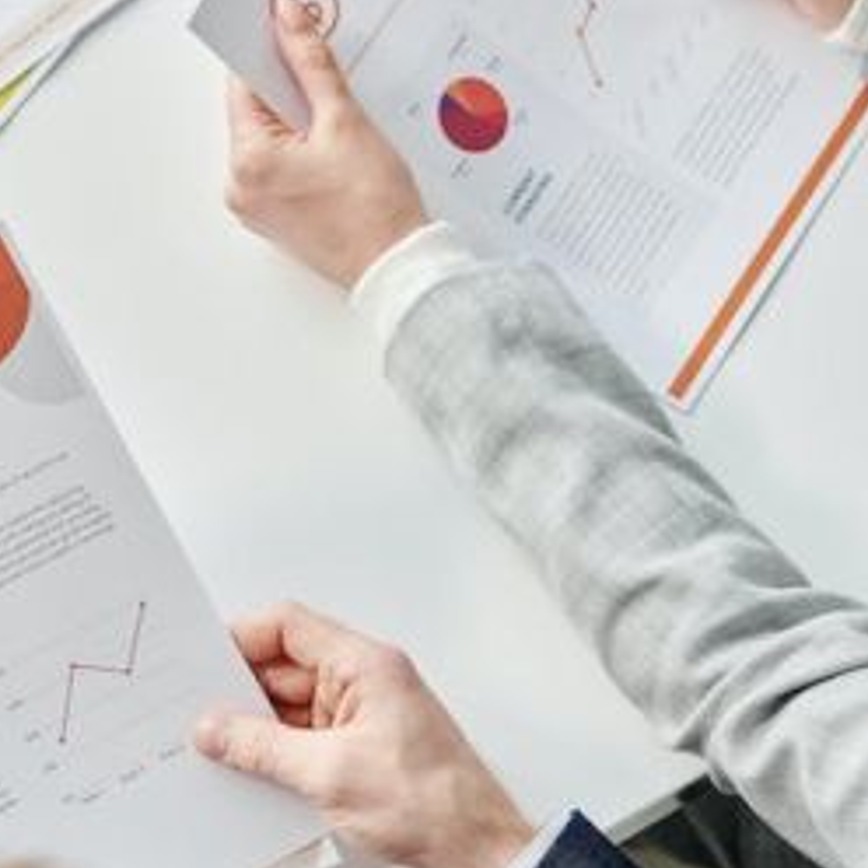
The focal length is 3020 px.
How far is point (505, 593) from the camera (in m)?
1.42
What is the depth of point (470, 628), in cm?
141.0
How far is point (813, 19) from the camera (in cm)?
151.0
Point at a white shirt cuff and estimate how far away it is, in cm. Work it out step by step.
Position in the image: (407, 278)
Edge pixels: (365, 316), (456, 236)
Size in the image = √((456 − 365)² + (316 − 236)²) = 121 px
Physical size ≈ 5.8 cm
Depth = focal length × physical size / size in the image = 3020 × 5.8 / 121 = 144.8 cm
